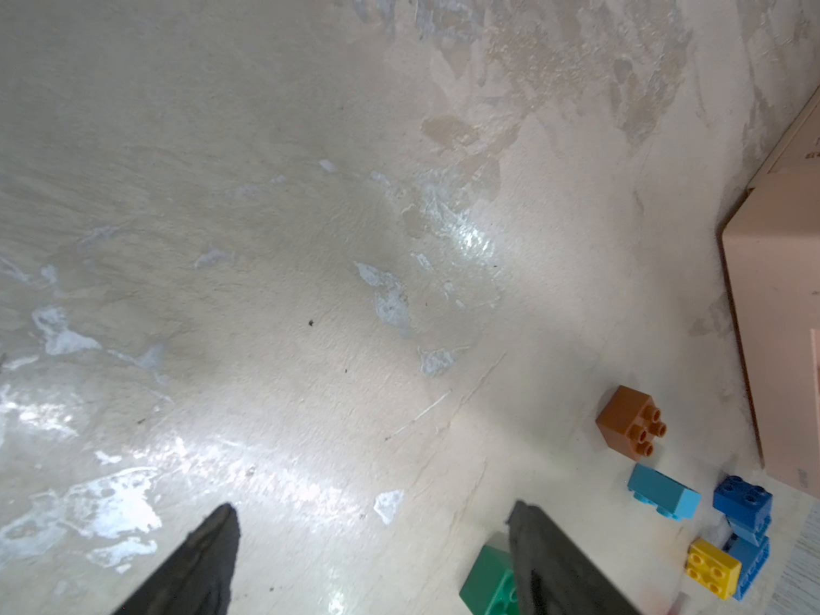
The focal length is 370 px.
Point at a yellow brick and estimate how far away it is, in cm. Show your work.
Location: (713, 567)
Edges: (702, 585), (724, 552)
Apparent size = sqrt((724 - 702)^2 + (585 - 552)^2) = 40 px
Actual size ≈ 3.6 cm
Distance from the camera = focal length * actual size / apparent size = 370 * 3.6 / 40 = 33.3 cm
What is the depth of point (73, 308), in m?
0.106
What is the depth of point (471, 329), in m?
0.176
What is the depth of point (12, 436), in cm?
10.5
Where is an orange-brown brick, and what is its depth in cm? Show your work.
Location: (629, 423)
Edges: (615, 450), (650, 396)
Apparent size = sqrt((650 - 615)^2 + (450 - 396)^2) = 64 px
Actual size ≈ 3.9 cm
Distance from the camera = focal length * actual size / apparent size = 370 * 3.9 / 64 = 22.5 cm
